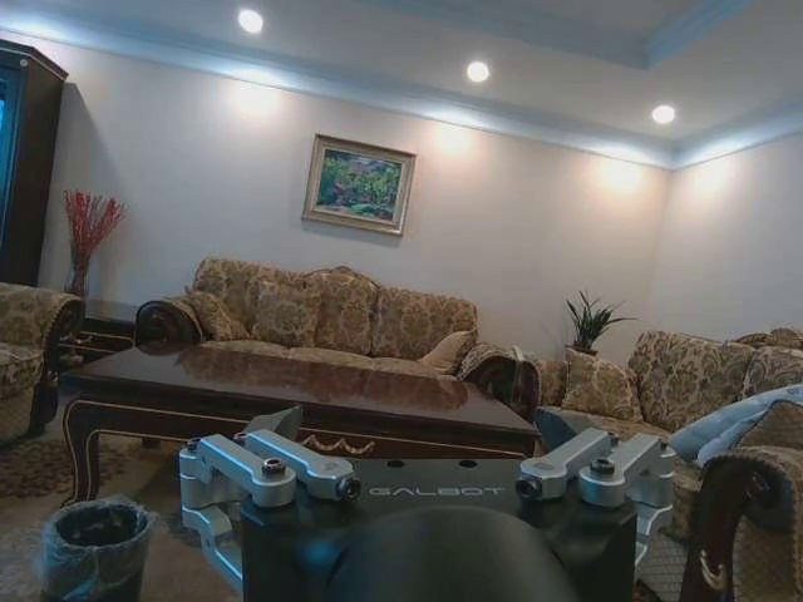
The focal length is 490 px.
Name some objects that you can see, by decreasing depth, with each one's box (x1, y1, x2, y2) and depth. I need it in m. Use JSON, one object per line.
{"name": "green potted plant", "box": [566, 291, 634, 355], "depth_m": 3.901}
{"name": "framed painting", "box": [302, 134, 415, 236], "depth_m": 3.831}
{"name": "floral cushion", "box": [305, 267, 378, 355], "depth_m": 3.600}
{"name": "floral cushion", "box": [371, 287, 477, 360], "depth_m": 3.599}
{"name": "floral sofa", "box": [137, 258, 514, 388], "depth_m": 3.595}
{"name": "red dried branches", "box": [63, 191, 125, 270], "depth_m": 3.484}
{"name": "floral cushion", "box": [193, 258, 304, 330], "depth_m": 3.465}
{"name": "floral cushion", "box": [252, 281, 321, 347], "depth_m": 3.352}
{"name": "dark wooden cabinet", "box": [0, 39, 66, 286], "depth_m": 3.177}
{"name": "floral cushion", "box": [184, 290, 250, 341], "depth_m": 3.016}
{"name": "dark wooden side table", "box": [59, 298, 138, 370], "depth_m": 2.888}
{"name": "floral cushion", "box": [561, 349, 642, 421], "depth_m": 2.663}
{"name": "floral sofa", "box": [527, 329, 803, 601], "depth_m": 2.583}
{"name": "floral cushion", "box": [629, 331, 754, 431], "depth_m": 2.549}
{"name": "floral sofa", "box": [0, 283, 84, 444], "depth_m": 2.199}
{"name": "floral cushion", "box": [742, 346, 803, 398], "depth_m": 2.089}
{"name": "patterned rug", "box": [0, 426, 657, 602], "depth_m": 1.925}
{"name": "light blue cloth", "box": [670, 385, 803, 465], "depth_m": 1.793}
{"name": "black trash can", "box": [40, 498, 156, 602], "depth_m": 1.127}

